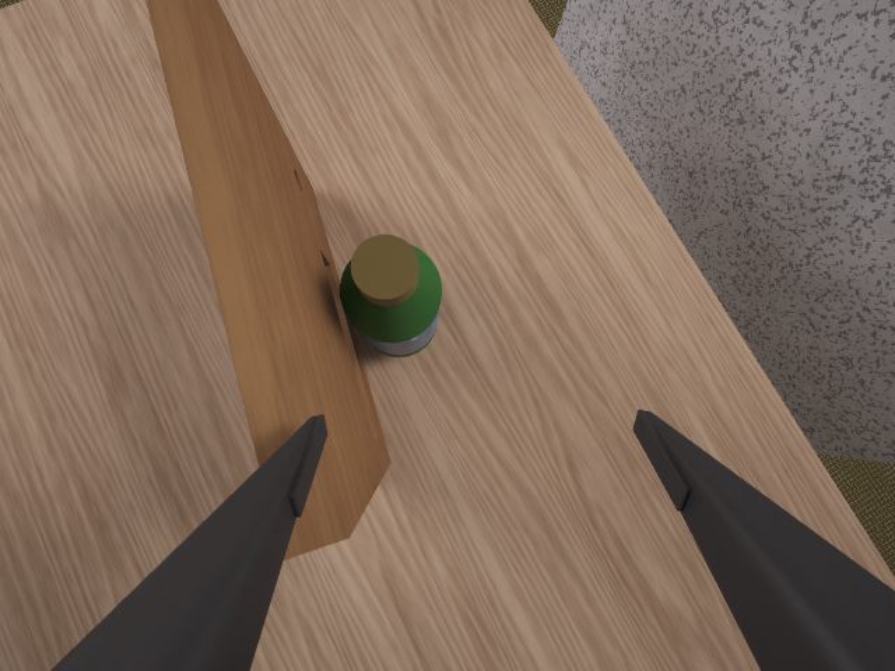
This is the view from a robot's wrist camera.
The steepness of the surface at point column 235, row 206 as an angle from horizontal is 0°.
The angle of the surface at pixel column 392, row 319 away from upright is 30°.
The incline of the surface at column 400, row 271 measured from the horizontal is 0°.
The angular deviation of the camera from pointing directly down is 10°.
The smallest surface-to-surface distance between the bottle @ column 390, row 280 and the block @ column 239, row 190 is 0.3 inches.
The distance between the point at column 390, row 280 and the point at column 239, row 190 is 2.7 inches.
